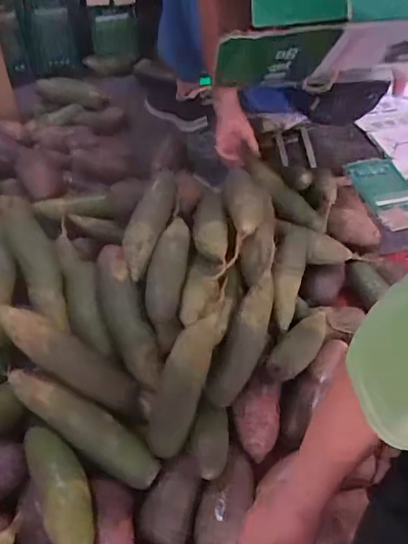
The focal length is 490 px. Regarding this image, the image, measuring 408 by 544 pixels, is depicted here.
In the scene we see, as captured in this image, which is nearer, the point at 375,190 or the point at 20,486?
the point at 20,486

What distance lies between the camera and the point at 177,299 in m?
0.713

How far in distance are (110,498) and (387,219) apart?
845mm

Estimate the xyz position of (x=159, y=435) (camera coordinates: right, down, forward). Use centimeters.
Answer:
(-5.8, 21.3, 64.2)

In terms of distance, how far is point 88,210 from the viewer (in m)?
0.918

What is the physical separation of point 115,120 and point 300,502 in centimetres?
121.5

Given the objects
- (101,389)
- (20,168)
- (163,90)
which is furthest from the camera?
(163,90)

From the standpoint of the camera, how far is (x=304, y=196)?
1.019 m

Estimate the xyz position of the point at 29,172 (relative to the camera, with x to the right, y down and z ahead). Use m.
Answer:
(-0.376, -0.215, 1.083)

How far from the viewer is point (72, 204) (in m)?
0.910

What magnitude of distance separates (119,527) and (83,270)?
362 millimetres

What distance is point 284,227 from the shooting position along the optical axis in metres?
0.914

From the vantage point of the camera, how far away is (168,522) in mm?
610

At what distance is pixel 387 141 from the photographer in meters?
1.355

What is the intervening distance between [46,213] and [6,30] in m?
0.933

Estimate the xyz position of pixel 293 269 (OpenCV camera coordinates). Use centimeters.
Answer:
(14.7, -0.4, 80.8)

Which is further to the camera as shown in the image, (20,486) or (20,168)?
(20,168)

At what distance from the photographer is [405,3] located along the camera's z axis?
14.12 inches

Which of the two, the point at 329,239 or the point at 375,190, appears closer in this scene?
the point at 329,239

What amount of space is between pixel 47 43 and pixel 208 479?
1.501 metres

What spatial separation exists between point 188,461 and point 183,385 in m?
0.107

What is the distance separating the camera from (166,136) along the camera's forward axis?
1.445 m

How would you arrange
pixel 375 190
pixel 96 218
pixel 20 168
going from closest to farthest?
1. pixel 96 218
2. pixel 20 168
3. pixel 375 190
